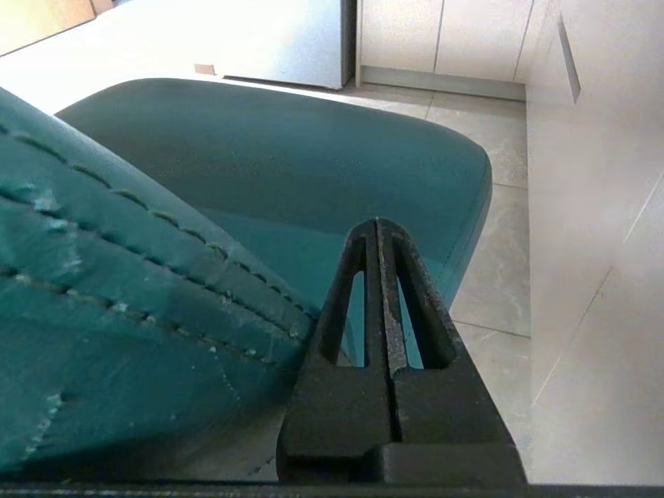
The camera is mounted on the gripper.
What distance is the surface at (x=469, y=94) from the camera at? 174.7 centimeters
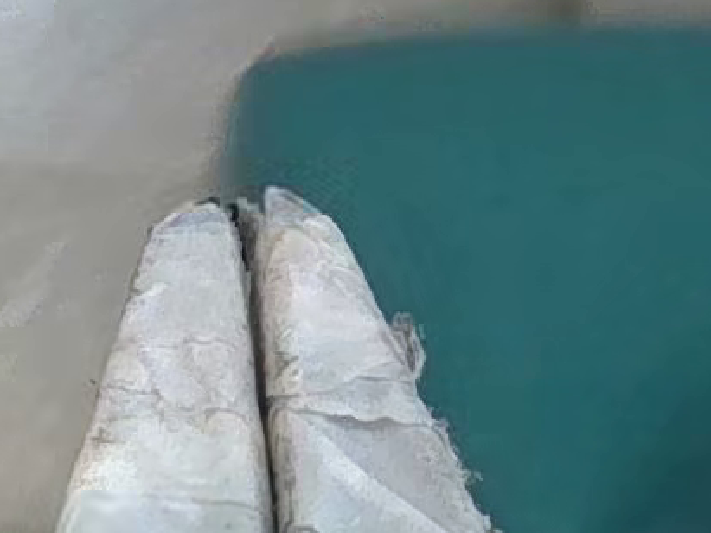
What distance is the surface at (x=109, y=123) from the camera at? 135.8 centimeters
